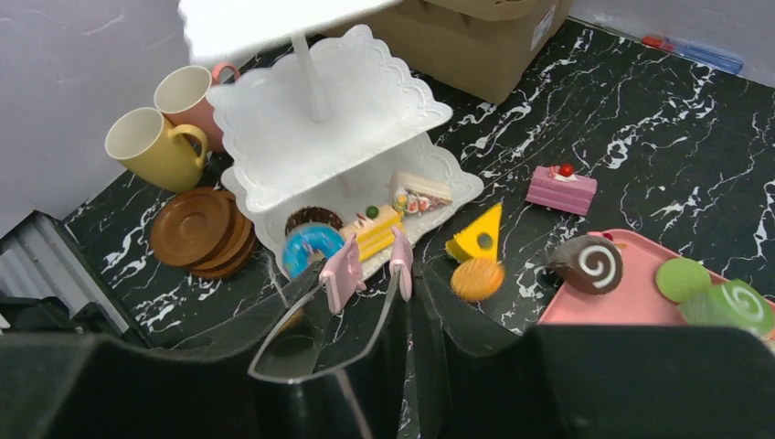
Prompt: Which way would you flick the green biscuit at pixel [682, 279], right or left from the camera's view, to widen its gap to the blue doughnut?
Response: right

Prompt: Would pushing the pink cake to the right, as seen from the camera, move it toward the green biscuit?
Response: yes

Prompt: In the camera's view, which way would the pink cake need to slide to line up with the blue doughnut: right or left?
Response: left

